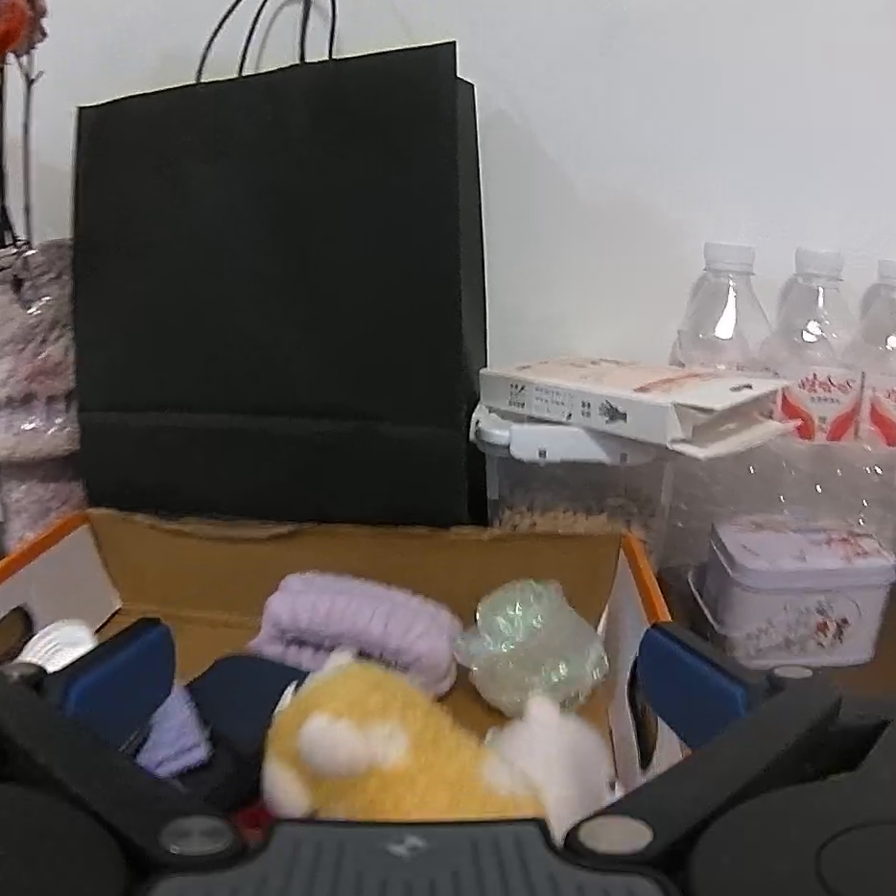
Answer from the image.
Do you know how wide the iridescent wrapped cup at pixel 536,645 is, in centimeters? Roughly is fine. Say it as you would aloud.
Six centimetres
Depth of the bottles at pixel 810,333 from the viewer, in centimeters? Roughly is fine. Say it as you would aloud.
Forty-one centimetres
